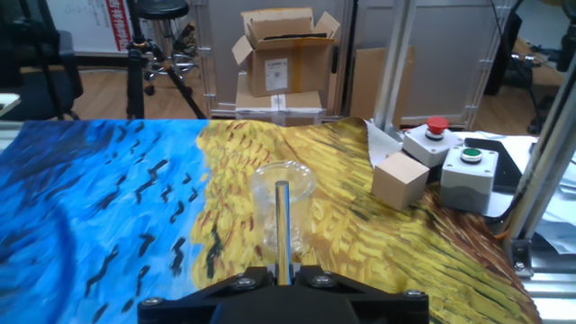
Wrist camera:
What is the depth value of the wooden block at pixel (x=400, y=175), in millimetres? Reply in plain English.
Seen from the camera, the wooden block at pixel (x=400, y=175) lies at a depth of 611mm.
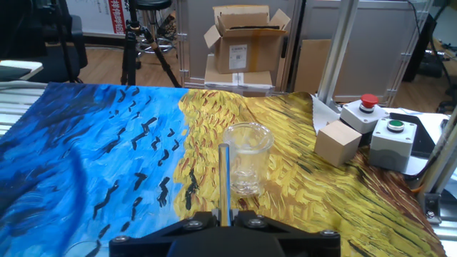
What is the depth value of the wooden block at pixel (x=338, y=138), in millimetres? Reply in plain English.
Seen from the camera, the wooden block at pixel (x=338, y=138) lies at a depth of 616mm.
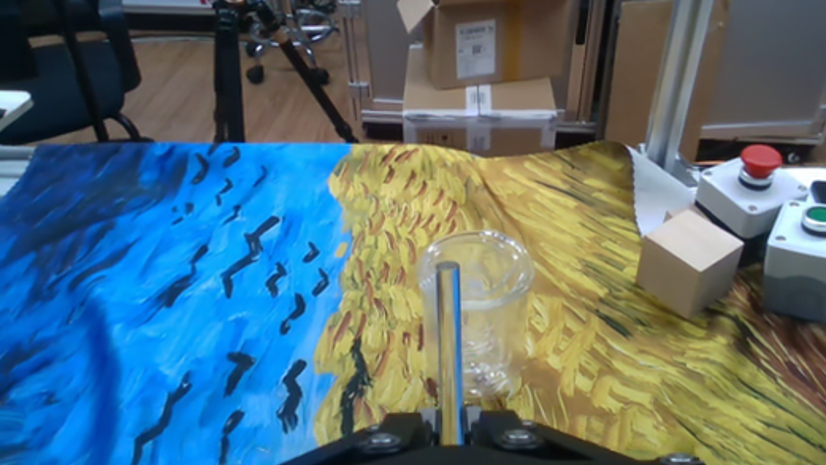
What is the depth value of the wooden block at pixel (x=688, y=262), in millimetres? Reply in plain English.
Seen from the camera, the wooden block at pixel (x=688, y=262) lies at a depth of 590mm.
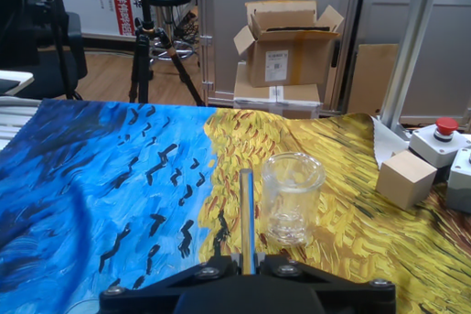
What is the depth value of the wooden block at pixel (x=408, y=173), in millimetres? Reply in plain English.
Seen from the camera, the wooden block at pixel (x=408, y=173) lies at a depth of 625mm.
